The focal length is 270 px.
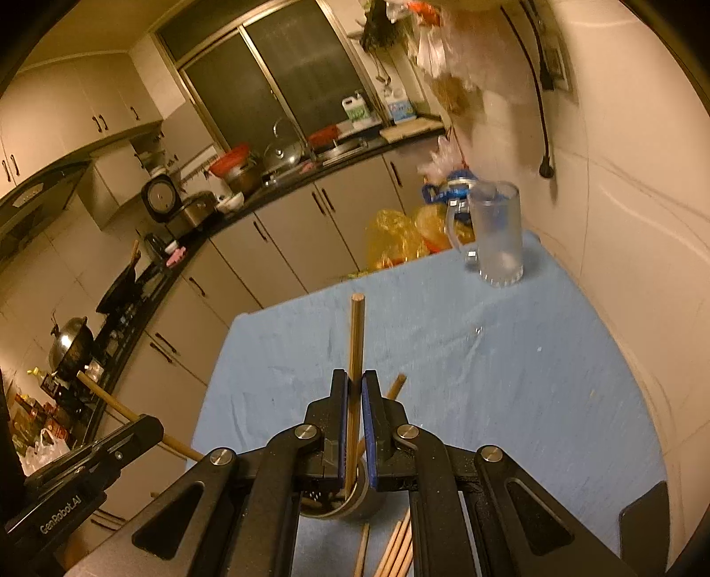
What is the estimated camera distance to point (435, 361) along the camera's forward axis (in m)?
0.351

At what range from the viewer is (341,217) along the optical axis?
54.64 inches

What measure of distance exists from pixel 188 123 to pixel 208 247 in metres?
1.006

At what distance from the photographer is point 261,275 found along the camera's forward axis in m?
1.646

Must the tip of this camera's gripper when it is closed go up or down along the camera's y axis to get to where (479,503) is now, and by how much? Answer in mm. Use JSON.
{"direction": "down", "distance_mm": 19}

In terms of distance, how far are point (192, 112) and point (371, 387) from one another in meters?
2.141

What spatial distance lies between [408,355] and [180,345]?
1.106 metres

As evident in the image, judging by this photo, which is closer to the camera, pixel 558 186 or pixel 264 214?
pixel 558 186

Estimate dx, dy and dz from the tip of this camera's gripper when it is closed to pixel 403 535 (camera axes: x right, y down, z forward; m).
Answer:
(0.055, 0.201, 0.076)

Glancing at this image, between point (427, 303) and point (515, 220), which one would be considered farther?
point (427, 303)

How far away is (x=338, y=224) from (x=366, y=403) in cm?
139.7

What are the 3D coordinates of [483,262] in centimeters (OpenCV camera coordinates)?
(21.2, -7.1, 39.4)

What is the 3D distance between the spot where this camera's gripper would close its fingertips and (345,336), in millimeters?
325

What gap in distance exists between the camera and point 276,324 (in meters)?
0.555

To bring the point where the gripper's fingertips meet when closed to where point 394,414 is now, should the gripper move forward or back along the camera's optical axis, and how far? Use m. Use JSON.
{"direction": "back", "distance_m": 0.034}

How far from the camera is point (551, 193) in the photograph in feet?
1.525

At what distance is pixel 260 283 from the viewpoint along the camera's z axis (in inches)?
66.50

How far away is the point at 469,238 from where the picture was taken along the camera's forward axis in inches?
28.56

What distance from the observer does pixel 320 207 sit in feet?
4.420

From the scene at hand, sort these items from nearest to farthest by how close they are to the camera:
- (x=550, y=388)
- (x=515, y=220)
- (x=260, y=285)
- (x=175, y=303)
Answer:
(x=550, y=388)
(x=515, y=220)
(x=175, y=303)
(x=260, y=285)

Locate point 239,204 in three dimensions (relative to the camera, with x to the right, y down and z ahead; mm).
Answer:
(-624, -580, 1380)

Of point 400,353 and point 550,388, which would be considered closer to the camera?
point 550,388

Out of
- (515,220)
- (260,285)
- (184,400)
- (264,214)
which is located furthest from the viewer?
(260,285)

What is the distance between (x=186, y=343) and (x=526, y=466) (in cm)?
130.6

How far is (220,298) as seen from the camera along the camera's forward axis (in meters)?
1.429

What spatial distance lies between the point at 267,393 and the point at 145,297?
1.154 meters

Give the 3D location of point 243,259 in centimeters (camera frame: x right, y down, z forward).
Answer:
(-64.7, -28.7, 155.3)
